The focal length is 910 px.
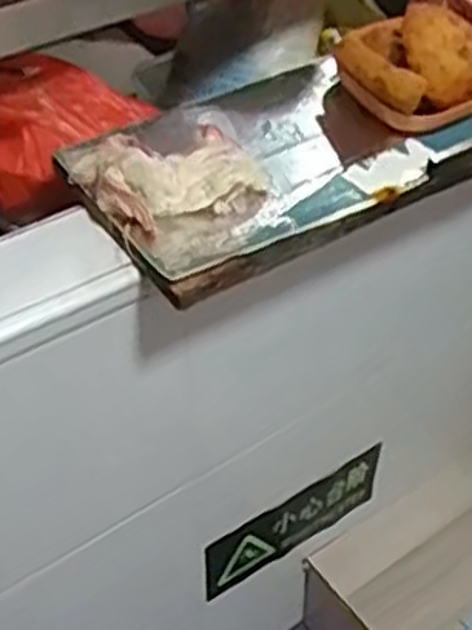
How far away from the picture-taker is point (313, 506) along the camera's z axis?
1187 millimetres

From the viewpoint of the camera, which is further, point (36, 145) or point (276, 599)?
point (276, 599)

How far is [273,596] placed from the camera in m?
1.286

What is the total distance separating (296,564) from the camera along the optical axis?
1282mm

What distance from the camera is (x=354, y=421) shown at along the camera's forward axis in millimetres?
1151

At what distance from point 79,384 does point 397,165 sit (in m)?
0.338

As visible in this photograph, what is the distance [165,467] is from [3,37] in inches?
16.84

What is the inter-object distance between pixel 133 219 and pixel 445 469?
82.9cm

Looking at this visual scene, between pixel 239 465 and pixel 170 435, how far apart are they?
0.494 ft

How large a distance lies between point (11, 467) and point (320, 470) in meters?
0.485

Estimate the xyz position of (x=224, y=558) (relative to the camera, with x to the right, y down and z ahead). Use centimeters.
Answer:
(-1.5, 31.4, 114.5)

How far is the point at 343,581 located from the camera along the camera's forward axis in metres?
1.273

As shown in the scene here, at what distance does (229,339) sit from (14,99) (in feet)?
0.944

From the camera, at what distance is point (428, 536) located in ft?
4.275

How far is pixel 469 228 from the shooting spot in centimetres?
102.9

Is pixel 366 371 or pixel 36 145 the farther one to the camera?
pixel 366 371

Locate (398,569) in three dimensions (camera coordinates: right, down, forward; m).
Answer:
(0.236, 0.368, 1.272)

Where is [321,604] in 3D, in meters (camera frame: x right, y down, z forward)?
(0.139, 0.472, 1.431)

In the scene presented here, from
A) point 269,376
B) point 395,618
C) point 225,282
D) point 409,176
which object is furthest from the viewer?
point 395,618

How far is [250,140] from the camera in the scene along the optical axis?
0.835 m

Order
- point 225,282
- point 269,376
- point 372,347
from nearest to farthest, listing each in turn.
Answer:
point 225,282 → point 269,376 → point 372,347

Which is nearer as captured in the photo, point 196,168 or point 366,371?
point 196,168

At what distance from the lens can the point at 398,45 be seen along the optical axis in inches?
33.65
